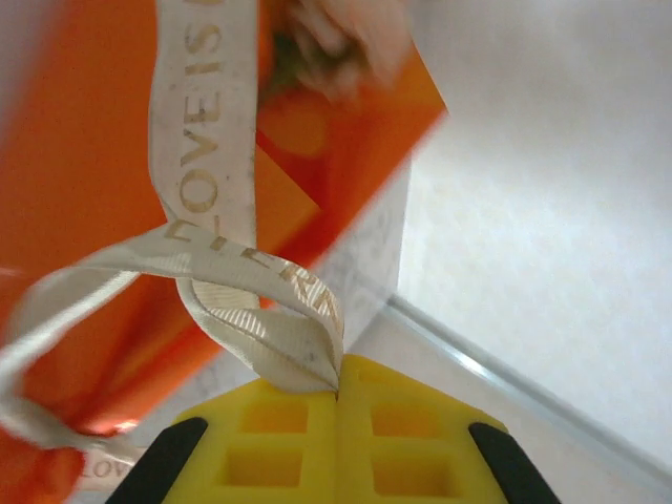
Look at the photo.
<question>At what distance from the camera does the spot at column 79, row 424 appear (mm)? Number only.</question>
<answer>188</answer>
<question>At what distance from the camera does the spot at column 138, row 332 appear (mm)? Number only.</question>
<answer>192</answer>
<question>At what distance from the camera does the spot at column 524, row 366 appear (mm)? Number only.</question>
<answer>717</answer>
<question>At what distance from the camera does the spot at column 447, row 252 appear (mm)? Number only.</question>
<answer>642</answer>
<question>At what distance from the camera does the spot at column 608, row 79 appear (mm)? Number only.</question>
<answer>327</answer>
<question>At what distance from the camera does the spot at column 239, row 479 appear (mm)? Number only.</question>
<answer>61</answer>
